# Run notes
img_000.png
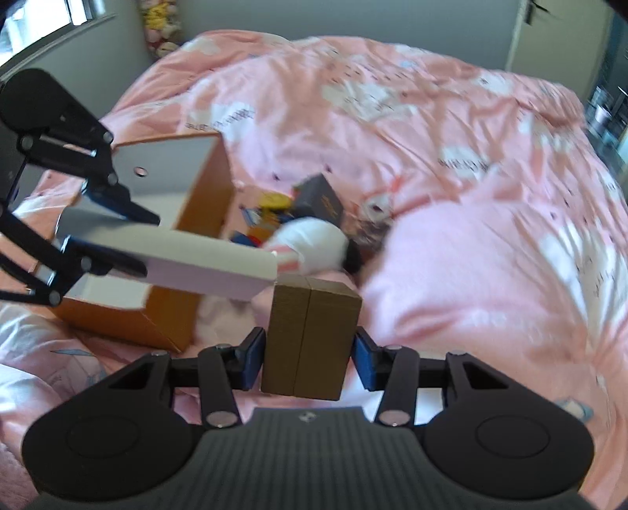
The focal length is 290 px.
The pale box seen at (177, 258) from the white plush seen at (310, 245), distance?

0.152 meters.

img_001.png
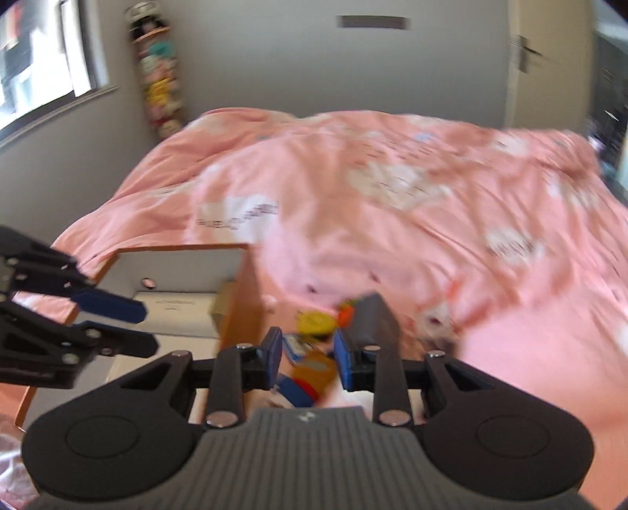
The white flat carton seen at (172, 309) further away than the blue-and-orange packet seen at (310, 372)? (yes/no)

Yes.

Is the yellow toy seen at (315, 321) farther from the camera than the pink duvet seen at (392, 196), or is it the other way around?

The pink duvet.

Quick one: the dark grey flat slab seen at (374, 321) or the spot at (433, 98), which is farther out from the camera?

The spot at (433, 98).

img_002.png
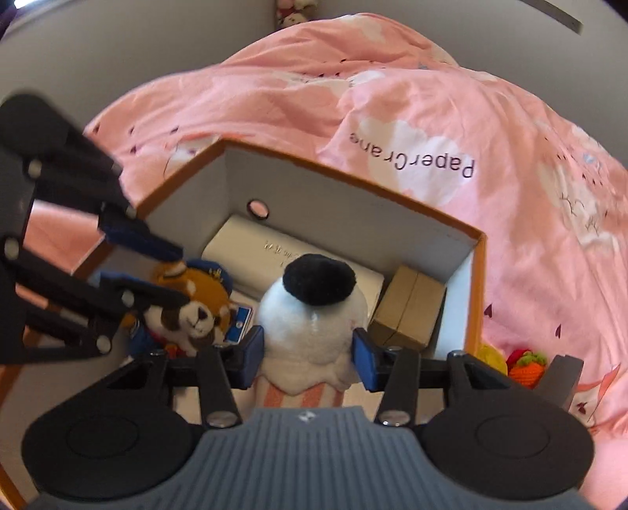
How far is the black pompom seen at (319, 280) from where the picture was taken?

0.130 meters.

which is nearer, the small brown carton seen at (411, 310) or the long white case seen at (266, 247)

The small brown carton.

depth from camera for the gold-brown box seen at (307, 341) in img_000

0.116 meters.

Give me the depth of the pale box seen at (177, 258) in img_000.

0.184 meters.

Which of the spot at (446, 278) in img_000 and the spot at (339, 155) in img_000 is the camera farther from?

The spot at (339, 155) in img_000.

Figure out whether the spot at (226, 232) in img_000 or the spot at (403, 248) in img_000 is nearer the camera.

The spot at (403, 248) in img_000.

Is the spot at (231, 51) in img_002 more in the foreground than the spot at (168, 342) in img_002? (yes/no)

No.

